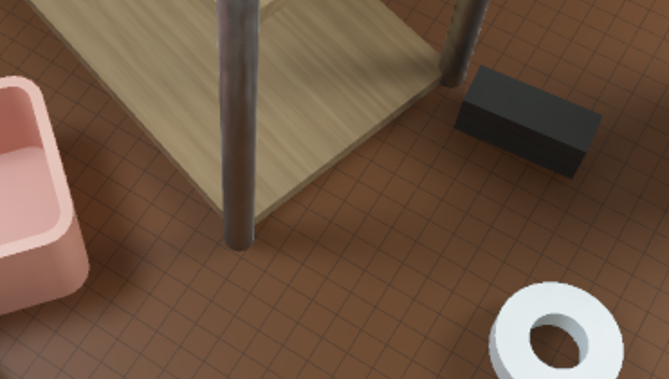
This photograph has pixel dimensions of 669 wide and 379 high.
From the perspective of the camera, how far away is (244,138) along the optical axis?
56.9 centimetres

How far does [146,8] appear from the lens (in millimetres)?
753

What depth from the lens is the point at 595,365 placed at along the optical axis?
26.00 inches

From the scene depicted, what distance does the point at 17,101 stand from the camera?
0.66m

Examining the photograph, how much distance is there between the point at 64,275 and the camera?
64.7cm
